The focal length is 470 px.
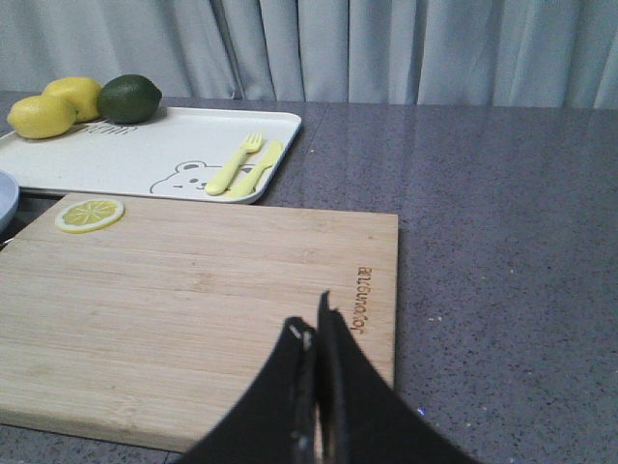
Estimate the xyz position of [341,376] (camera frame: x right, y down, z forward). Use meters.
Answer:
(0.006, 0.027, 0.084)

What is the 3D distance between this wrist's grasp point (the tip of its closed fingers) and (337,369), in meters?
0.031

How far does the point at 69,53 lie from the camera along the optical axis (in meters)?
0.814

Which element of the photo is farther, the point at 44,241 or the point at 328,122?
the point at 328,122

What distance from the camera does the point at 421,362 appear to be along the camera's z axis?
0.303 m

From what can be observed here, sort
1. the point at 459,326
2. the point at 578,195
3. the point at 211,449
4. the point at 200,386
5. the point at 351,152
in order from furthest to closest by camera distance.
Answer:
the point at 351,152 > the point at 578,195 > the point at 459,326 > the point at 200,386 > the point at 211,449

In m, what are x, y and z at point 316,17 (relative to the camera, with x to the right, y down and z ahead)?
(0.015, -0.300, 0.708)

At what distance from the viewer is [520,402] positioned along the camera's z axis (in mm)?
277

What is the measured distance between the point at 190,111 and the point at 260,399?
68.7 centimetres

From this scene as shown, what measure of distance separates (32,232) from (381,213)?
30.9 centimetres

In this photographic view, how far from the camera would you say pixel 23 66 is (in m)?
0.840

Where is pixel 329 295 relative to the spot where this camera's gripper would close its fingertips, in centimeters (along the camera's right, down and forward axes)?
(1.4, 2.1, 22.1)

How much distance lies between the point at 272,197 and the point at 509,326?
260 millimetres

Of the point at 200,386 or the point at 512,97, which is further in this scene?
the point at 512,97

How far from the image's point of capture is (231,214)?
0.439m

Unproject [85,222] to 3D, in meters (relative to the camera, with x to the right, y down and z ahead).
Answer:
(-0.196, 0.002, 0.426)

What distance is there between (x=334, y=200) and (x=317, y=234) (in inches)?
3.58

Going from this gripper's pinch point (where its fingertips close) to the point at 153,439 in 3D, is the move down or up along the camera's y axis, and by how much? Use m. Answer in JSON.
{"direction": "down", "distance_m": 0.084}

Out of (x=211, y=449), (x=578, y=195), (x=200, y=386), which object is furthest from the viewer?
(x=578, y=195)

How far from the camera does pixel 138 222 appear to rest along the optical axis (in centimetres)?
43.0

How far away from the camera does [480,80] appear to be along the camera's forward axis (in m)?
0.709

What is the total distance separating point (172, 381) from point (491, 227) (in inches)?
12.05

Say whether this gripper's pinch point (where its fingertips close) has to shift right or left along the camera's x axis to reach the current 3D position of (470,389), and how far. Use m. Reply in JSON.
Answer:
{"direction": "right", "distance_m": 0.095}

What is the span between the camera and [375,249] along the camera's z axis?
38.3 centimetres

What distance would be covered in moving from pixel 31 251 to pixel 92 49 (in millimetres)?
530

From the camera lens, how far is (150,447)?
0.258 meters

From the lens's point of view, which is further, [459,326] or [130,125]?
[130,125]
